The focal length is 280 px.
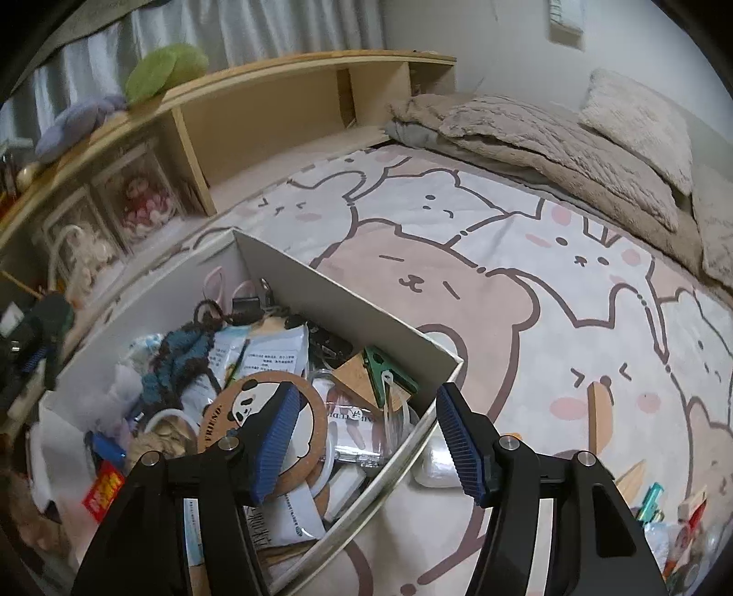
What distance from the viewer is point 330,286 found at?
210 millimetres

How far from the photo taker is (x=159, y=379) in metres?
0.19

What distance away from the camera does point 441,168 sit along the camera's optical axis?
0.59 meters

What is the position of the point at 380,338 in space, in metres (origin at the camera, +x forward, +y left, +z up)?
(0.204, -0.008, -0.016)

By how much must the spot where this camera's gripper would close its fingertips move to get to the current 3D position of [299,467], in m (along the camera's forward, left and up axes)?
(0.009, 0.040, -0.048)

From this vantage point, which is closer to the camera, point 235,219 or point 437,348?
point 437,348

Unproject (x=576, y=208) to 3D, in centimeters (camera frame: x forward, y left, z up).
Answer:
(46.3, -45.1, 23.3)

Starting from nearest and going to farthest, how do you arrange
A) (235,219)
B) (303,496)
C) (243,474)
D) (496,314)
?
(243,474) → (303,496) → (496,314) → (235,219)

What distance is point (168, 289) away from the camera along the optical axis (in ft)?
0.76

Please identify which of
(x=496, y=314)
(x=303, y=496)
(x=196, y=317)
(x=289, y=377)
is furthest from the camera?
(x=496, y=314)

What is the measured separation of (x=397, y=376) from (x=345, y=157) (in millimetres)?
631

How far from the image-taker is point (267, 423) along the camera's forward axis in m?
0.09

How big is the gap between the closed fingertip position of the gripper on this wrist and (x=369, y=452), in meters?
0.07

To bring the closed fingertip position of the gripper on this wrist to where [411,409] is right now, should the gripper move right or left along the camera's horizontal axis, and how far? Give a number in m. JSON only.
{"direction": "right", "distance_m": 0.029}

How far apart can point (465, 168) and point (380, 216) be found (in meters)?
0.30

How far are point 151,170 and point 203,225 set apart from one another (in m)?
0.19

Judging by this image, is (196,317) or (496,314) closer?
(196,317)

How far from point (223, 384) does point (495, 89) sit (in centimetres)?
122.2

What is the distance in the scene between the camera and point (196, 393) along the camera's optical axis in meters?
0.20

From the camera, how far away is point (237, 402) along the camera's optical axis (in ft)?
0.59

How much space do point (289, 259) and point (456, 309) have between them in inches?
8.25

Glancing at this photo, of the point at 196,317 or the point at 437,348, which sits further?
the point at 196,317

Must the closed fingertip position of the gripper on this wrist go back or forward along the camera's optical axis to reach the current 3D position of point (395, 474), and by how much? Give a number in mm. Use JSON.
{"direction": "forward", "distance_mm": 35}

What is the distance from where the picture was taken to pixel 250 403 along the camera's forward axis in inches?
6.97

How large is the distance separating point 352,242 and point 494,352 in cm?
26.6

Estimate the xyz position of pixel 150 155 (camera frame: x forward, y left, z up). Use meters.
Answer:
(0.364, 0.434, 0.317)

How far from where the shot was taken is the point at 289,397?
0.347 feet
